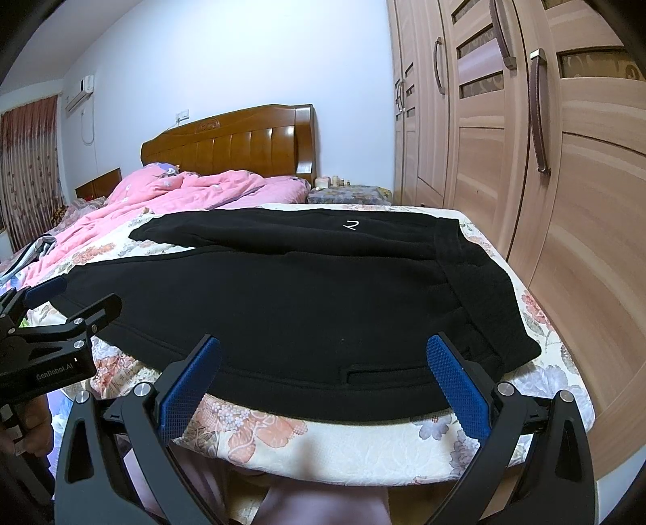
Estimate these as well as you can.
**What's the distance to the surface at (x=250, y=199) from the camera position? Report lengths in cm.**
125.2

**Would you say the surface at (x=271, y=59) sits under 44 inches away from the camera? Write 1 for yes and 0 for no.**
0

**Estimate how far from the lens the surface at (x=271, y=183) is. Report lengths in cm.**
152.2

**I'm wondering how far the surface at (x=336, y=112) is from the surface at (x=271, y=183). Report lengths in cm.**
77.9

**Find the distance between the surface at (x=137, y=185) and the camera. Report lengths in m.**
1.369

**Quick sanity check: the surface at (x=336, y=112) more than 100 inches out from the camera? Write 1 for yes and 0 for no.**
0

